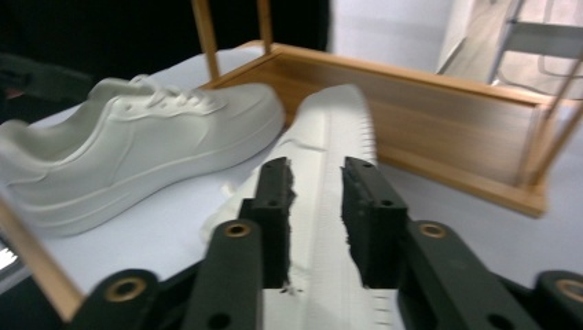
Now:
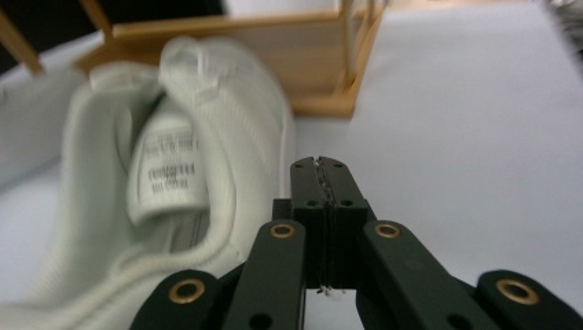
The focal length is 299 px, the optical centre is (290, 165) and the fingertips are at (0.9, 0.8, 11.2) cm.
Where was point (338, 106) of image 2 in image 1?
[525, 203]
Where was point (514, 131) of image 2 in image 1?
out of view
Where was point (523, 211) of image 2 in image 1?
out of view
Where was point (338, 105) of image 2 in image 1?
[525, 202]
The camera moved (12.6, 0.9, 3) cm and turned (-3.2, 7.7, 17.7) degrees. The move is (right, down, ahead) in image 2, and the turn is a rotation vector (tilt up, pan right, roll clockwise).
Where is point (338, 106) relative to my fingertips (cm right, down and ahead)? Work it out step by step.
Same point in image 1: (525, 203)
Lens distortion: small
Corrected for the turn = (525, 203) rotated by (3.2, -7.7, -17.7) degrees = (464, 123)
Disparity in x = 464 - 338 = 126 px
Pixels from centre = 464 - 290 = 174 px
Depth = (focal length * move right - pixels from centre * move ahead) / disparity = (299 * 12.6 - 174 * 3) / 126 = (3767.4 - 522) / 126 = 3245.4 / 126 = 25.8 cm
Right of the camera = (x - centre x) * depth / focal length = (338 - 290) * 25.8 / 299 = 4.1 cm
Down from the camera = (y - centre y) * depth / focal length = (106 - 165) * 25.8 / 299 = -5.1 cm
Offset = (right, down, depth) - fingertips = (4.1, -5.1, 25.8) - (0.9, 0.8, 11.2) = (3.2, -5.9, 14.6) cm
Between the fingers? no
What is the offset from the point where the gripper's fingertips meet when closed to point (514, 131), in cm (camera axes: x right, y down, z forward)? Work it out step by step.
Same point in image 1: out of view, so can't triangulate
Depth by eye ~ 21.3 cm
Right of the camera ~ 16.2 cm
Down from the camera ~ -2.5 cm
Offset = (right, down, depth) - fingertips = (16.2, -2.5, 21.3) - (0.9, 0.8, 11.2) = (15.3, -3.3, 10.1) cm
Between the fingers? no
